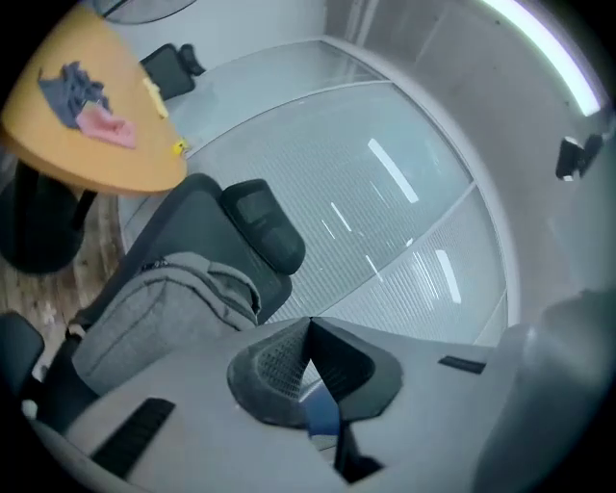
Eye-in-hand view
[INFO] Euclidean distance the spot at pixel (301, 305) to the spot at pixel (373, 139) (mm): 963
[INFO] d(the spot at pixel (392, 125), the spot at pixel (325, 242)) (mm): 878
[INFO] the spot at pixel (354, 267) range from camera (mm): 639
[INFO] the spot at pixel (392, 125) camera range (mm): 693
